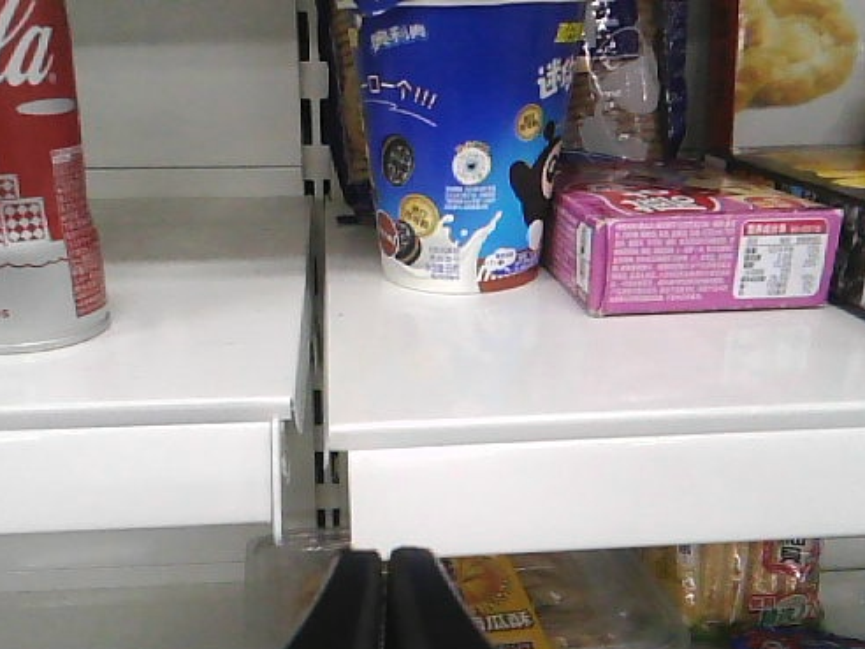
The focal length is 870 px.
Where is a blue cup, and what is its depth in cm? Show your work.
Pixel: (466, 139)
Edges: (368, 146), (561, 146)
Size in the image = 561 - 368 = 193 px
True size ≈ 7.5 cm
Depth = focal length · true size / size in the image = 870 · 7.5 / 193 = 33.8 cm
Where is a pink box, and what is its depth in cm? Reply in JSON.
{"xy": [697, 238], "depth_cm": 29.9}
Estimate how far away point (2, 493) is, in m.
0.244
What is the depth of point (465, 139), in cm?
31.6
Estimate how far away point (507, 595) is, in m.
0.499
